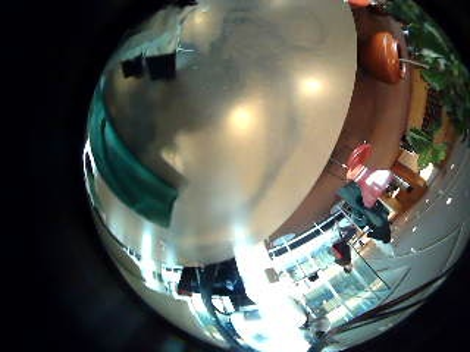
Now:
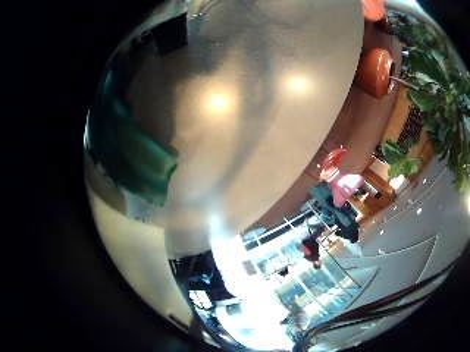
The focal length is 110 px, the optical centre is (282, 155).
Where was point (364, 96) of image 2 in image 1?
[379, 84]
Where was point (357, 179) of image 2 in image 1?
[386, 175]
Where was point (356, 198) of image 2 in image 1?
[387, 195]
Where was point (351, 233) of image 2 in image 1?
[383, 233]
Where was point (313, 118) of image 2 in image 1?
[313, 125]
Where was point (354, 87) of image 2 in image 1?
[366, 77]
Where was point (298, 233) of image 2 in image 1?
[329, 237]
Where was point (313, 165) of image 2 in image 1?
[337, 164]
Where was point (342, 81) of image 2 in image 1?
[340, 76]
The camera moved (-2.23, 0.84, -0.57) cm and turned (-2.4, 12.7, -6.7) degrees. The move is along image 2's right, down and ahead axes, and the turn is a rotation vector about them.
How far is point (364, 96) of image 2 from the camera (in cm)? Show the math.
Same point in image 1: (379, 84)
Lens distortion: too large to triangulate
Depth by eye ≈ 150.6 cm
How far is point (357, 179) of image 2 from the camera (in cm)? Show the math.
Same point in image 1: (386, 175)
Lens distortion: too large to triangulate
Depth by eye ≈ 118.8 cm
